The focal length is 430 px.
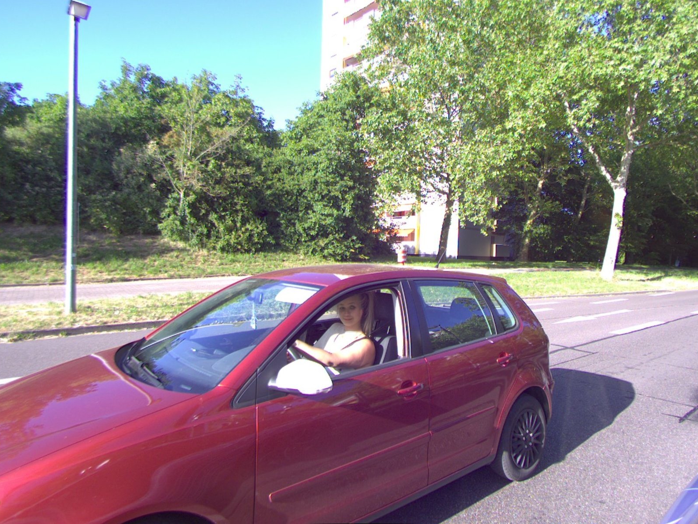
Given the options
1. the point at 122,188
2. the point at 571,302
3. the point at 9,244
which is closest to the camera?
the point at 571,302

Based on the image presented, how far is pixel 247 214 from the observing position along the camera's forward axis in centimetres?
2121

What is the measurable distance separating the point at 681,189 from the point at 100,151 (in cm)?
4733

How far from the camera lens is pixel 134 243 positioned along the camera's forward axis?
726 inches

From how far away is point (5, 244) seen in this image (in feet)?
53.5

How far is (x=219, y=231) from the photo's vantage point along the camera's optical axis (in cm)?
2027

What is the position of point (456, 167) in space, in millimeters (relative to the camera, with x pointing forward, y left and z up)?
(21165, -5293, 4484)

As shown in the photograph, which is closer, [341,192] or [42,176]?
[42,176]

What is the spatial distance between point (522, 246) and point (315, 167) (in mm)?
20563

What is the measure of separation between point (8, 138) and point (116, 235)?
25.6ft

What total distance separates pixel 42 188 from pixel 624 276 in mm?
27798

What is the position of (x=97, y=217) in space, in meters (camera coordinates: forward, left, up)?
(18.57, 10.53, 1.81)

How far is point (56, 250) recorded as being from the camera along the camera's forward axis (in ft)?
54.8

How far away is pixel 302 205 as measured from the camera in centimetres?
2239

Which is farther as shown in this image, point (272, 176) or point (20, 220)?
point (272, 176)

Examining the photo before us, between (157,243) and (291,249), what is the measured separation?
6062 millimetres

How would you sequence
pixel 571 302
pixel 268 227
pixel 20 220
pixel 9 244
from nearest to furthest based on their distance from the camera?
1. pixel 571 302
2. pixel 9 244
3. pixel 20 220
4. pixel 268 227

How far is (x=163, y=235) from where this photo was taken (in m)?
19.5

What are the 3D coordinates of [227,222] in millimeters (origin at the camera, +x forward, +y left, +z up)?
(20309, 5615, 1745)

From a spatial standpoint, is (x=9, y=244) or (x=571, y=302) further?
(x=9, y=244)

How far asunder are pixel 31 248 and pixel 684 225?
58186 millimetres

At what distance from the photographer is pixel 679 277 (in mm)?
25589

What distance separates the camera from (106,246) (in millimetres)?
17801
